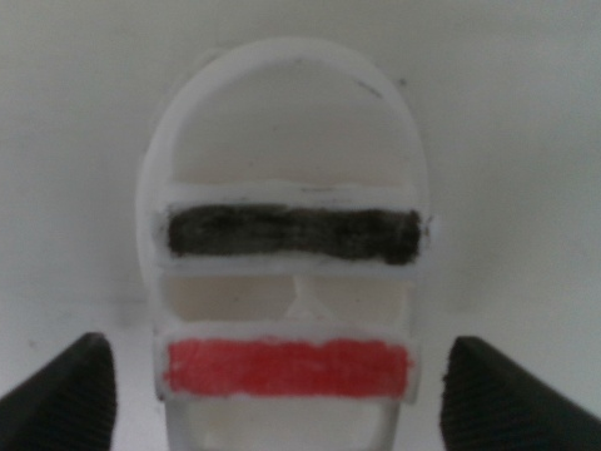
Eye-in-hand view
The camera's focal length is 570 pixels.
Give the depth of the shoe at pixel (284, 276) relative to the camera. Tell me briefly. Answer: 10.7 cm from the camera.
